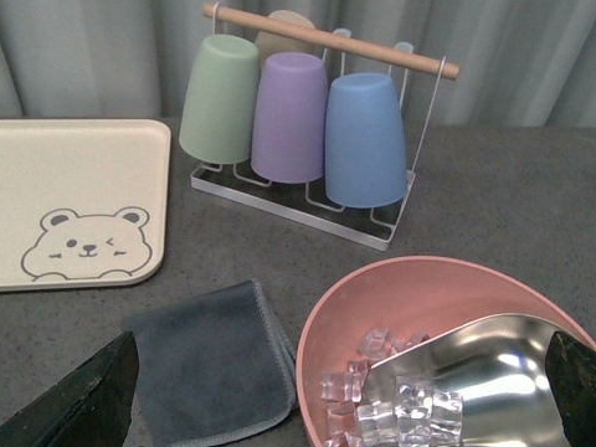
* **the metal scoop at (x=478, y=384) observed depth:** 0.320 m
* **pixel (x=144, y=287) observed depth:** 0.443 m
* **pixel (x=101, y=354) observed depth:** 0.090 m
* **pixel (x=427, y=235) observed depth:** 0.534 m
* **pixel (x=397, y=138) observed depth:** 0.439 m
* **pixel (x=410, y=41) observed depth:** 0.659 m
